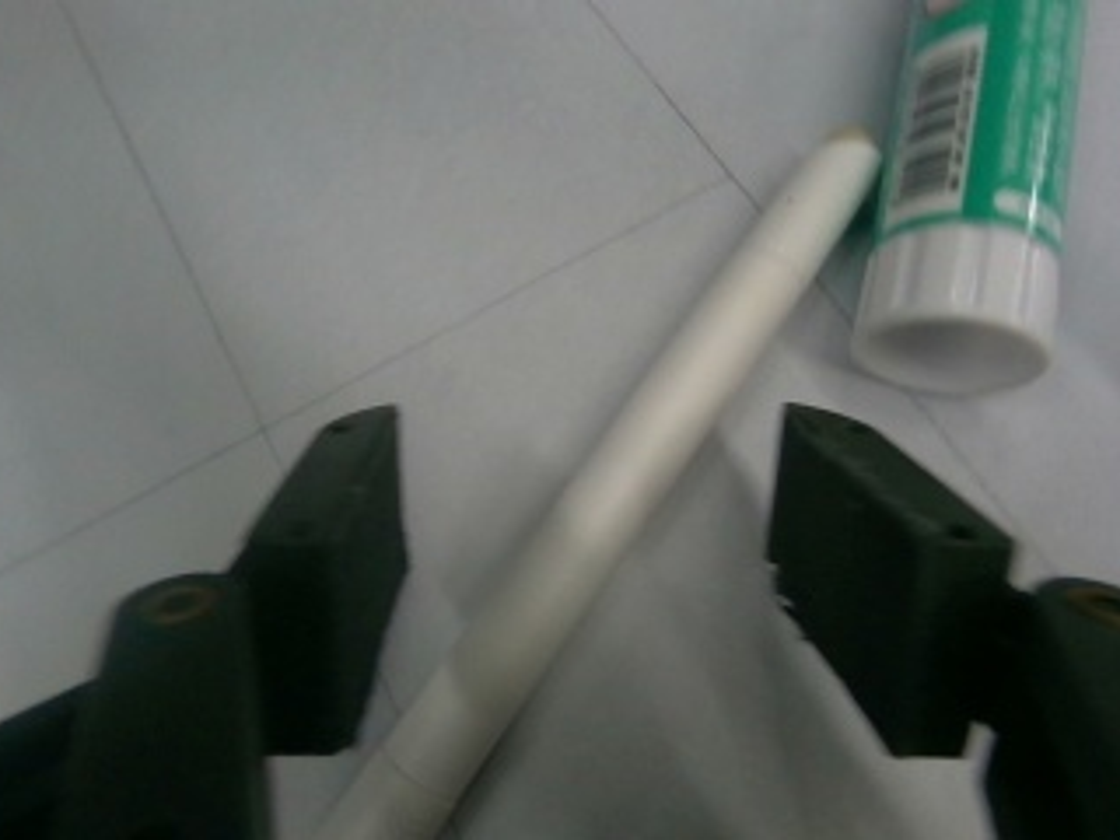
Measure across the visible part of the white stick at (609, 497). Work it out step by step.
Actual span ≈ 1.1 cm
Edge pixels: (579, 476), (642, 521)
Apparent span = √((642 − 579)² + (521 − 476)²) = 77 px
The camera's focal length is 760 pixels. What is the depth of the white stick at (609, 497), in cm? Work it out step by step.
Depth = focal length × actual span ÷ apparent span = 760 × 1.1 ÷ 77 = 10.9 cm
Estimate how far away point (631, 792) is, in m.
0.103
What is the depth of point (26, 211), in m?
0.142
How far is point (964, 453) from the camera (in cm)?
11.5
